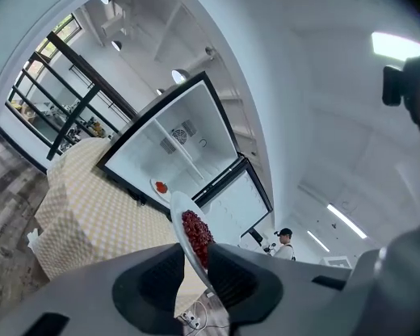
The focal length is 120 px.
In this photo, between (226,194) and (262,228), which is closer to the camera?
(226,194)

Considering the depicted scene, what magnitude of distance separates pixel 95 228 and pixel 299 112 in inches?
119.98

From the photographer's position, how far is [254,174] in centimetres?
61.5

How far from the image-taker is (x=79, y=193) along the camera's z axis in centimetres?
20.4

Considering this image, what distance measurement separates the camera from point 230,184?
576 millimetres

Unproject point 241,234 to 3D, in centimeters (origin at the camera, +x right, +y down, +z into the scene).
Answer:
(20.5, 40.4, 68.1)

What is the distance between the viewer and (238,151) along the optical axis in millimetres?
598

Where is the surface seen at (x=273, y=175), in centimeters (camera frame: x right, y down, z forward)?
(137.1, 14.5, 253.1)

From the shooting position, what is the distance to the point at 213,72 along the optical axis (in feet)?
10.25

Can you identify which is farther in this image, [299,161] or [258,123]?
[299,161]

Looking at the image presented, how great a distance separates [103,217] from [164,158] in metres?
0.44

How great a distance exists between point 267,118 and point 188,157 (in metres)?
1.71

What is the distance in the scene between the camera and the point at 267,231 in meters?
4.84

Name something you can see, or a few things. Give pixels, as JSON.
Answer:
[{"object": "plate", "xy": [178, 216]}]

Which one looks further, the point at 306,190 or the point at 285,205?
the point at 285,205

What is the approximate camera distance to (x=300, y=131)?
238.3cm

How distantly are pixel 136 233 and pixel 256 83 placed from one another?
1882 mm

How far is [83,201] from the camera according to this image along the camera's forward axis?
0.20 metres
